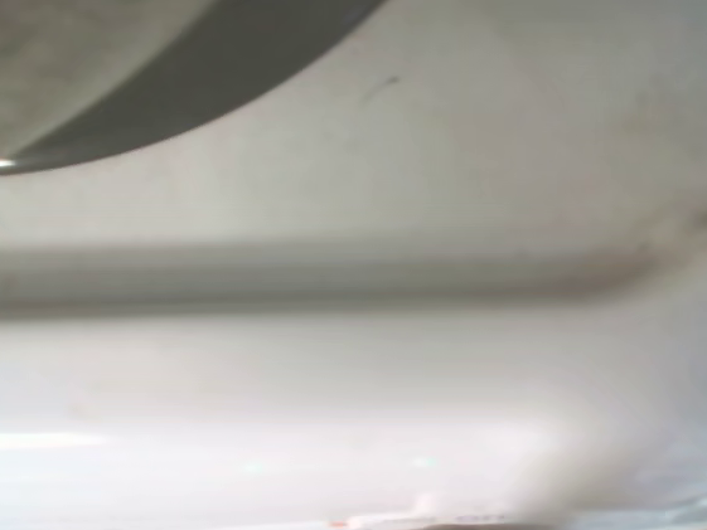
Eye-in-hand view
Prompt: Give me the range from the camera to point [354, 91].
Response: 116 mm

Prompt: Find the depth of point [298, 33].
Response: 115 mm

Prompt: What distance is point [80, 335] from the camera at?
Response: 105 mm

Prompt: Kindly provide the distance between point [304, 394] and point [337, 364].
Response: 6 mm

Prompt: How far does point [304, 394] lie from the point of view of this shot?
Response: 105 mm

